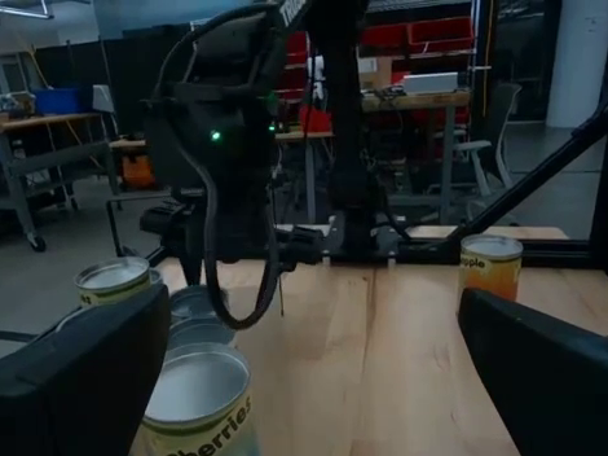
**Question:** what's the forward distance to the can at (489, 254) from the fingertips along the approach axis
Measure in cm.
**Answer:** 33.8 cm.

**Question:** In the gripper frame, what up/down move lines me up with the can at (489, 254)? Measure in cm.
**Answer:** Down by 12.3 cm.

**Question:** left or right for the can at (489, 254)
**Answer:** Right.

